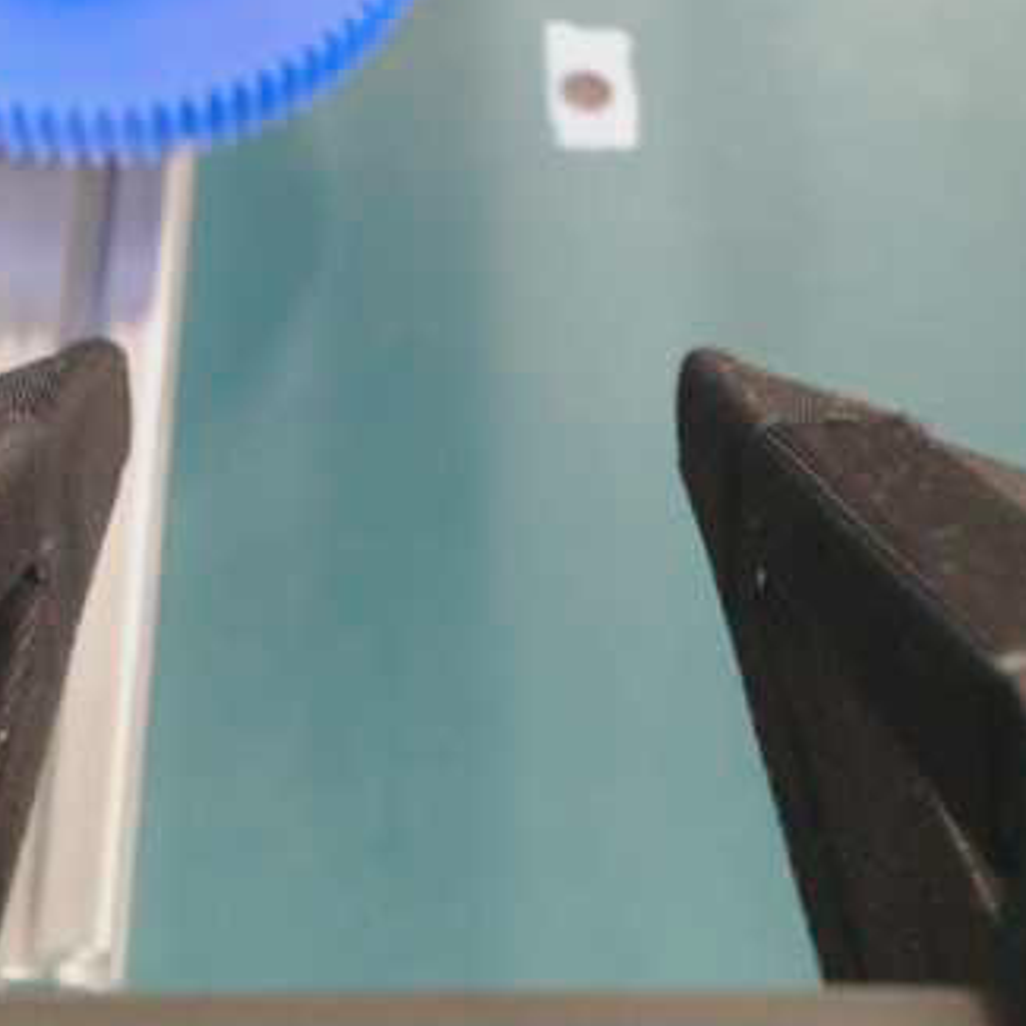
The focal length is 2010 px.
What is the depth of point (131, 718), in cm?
33.0
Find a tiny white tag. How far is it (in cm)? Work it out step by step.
Pixel: (588, 61)
Edge pixels: (547, 86), (636, 86)
Size in pixels = 636 - 547 = 89 px
Physical size: about 1.9 cm
Depth = focal length * physical size / size in pixels = 2010 * 1.9 / 89 = 42.9 cm
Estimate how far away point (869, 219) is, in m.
0.42
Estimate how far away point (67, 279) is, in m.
0.36
